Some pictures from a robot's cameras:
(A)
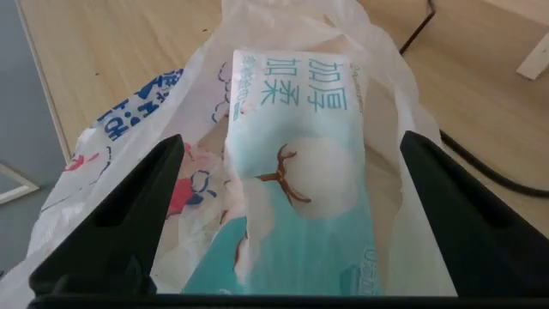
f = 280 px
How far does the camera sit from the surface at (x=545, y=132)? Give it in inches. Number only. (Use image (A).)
10.3
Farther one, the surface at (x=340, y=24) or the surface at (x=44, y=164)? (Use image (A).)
surface at (x=44, y=164)
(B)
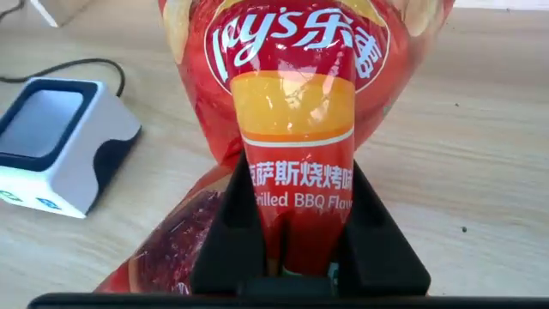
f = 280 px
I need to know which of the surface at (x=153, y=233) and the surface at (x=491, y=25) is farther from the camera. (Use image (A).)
surface at (x=491, y=25)
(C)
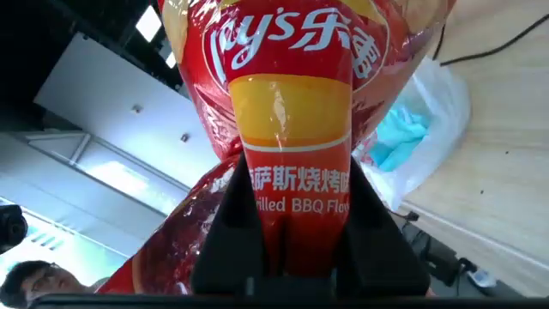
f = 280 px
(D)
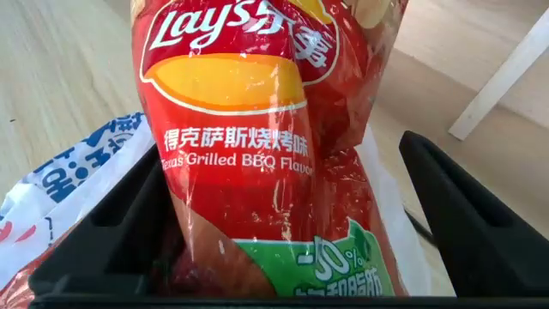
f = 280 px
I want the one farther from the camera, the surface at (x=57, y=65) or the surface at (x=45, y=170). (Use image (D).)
surface at (x=57, y=65)
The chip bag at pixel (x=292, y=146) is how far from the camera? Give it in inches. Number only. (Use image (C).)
2.7
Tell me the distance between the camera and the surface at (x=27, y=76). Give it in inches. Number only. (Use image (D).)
12.4
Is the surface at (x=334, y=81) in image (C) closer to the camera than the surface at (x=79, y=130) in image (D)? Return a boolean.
True
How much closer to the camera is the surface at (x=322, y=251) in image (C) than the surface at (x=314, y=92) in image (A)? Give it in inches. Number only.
3.6
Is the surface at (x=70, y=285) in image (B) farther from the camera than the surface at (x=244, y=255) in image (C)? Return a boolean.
True
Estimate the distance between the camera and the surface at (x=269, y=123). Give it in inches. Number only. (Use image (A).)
6.0
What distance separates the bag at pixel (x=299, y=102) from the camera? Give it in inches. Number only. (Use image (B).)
2.6
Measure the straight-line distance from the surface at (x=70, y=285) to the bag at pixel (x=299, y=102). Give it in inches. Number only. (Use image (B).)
10.2
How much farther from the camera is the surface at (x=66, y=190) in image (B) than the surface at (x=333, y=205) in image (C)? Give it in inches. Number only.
6.0
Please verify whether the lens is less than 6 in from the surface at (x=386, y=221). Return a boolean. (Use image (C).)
True
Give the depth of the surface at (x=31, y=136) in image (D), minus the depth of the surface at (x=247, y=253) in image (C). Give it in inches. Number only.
7.6
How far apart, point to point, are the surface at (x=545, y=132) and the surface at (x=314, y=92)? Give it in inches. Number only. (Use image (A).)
9.9
